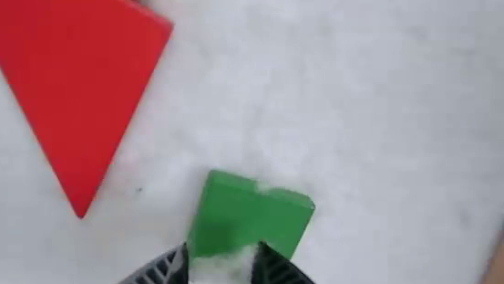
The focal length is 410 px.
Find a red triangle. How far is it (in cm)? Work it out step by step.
Pixel: (66, 67)
Opposite edges: (13, 92), (159, 15)
Size in the image = √((159 - 13)² + (92 - 15)²) = 165 px
Physical size ≈ 4.6 cm
Depth = focal length × physical size / size in the image = 410 × 4.6 / 165 = 11.4 cm
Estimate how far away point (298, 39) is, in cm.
11.8
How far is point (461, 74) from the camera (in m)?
0.122
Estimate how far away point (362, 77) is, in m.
0.122
